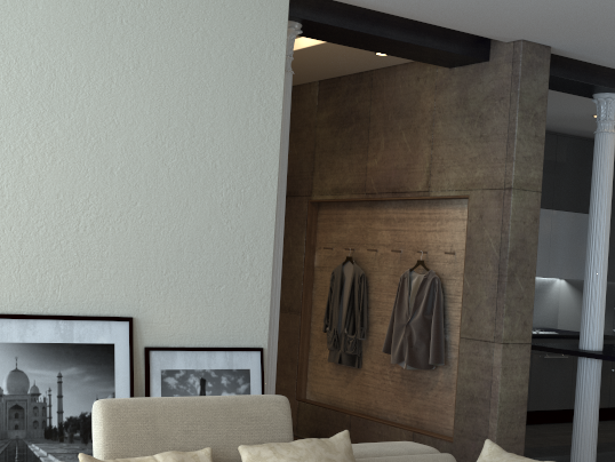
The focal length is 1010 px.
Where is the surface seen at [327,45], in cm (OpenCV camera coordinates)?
(14, -130, 718)

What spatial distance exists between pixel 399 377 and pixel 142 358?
289cm

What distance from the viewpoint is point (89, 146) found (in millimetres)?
5000

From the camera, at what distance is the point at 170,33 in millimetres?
5238

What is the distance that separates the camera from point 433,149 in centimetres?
727

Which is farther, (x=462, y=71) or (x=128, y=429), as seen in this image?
(x=462, y=71)

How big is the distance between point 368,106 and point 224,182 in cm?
279

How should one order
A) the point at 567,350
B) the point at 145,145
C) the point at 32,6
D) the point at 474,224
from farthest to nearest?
1. the point at 567,350
2. the point at 474,224
3. the point at 145,145
4. the point at 32,6

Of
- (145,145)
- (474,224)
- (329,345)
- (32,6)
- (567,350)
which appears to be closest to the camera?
(32,6)

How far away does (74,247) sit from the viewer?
496 cm

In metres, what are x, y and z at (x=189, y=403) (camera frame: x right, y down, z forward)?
(-0.43, 0.63, 3.68)

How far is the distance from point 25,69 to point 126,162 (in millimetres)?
655

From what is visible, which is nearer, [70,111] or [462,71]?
[70,111]

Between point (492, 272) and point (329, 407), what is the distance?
2127 millimetres

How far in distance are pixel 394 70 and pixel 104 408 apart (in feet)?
15.7

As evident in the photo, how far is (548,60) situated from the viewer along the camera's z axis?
22.1 ft

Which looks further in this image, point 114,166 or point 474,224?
point 474,224

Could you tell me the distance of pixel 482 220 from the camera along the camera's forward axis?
6.79 meters

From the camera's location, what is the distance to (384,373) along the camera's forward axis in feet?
25.3

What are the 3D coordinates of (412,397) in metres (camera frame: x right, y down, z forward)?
(0.77, 1.23, 7.42)

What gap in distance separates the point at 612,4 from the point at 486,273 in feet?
6.37

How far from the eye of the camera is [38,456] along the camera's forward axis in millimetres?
4725

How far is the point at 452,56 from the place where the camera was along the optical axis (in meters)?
6.79
